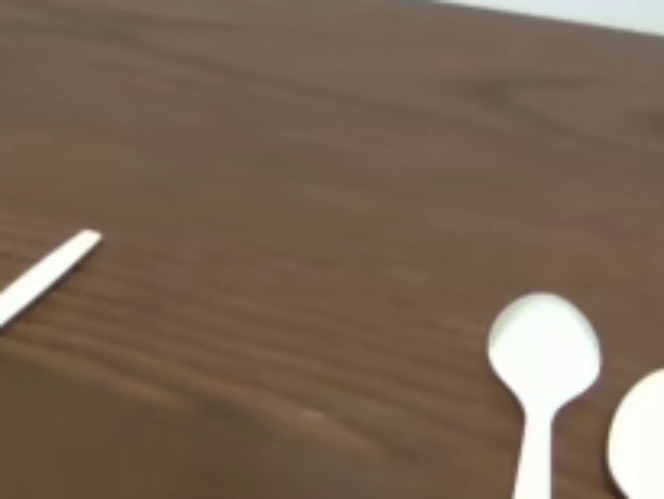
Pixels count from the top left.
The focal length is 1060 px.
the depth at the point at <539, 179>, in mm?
461 mm
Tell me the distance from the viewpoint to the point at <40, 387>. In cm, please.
32.8 cm
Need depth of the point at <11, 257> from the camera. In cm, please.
38.2 cm
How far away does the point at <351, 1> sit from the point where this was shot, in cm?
59.6 cm
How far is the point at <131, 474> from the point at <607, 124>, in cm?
29.9 cm
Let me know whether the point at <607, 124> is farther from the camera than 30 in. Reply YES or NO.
NO
